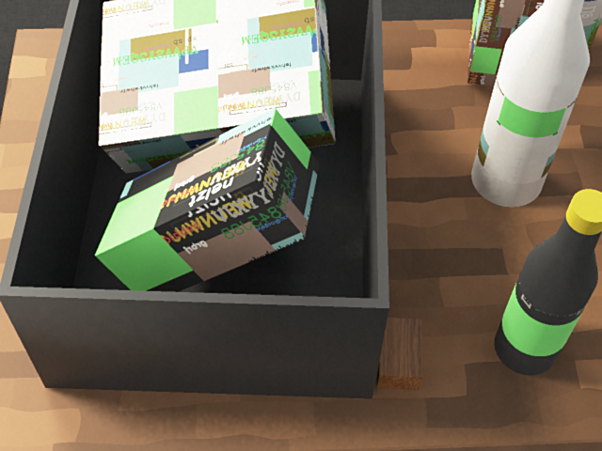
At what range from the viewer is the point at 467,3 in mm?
2144

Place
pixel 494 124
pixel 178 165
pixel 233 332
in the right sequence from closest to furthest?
1. pixel 233 332
2. pixel 178 165
3. pixel 494 124

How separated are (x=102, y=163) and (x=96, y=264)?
0.13 m

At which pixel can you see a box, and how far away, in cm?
[209,73], 82.8 cm

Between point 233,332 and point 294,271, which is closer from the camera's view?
point 233,332

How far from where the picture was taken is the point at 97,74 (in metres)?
0.98

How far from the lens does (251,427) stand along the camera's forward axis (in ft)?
2.72

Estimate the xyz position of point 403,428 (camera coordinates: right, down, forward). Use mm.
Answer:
(92, 183, 831)

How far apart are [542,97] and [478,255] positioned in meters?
0.18

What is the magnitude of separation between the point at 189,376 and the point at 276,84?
10.58 inches

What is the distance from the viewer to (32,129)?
102.1 cm

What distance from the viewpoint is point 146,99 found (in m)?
0.83

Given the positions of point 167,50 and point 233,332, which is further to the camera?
point 167,50

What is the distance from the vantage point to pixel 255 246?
750mm

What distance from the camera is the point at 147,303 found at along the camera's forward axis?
71.1 cm

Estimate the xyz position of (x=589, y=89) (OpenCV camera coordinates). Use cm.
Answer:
(33.2, -15.6, 106.5)

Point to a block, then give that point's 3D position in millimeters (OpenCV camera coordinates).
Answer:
[401, 355], at (91, 118, 841)

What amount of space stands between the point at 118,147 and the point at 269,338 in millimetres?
227

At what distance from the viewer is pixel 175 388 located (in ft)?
2.76
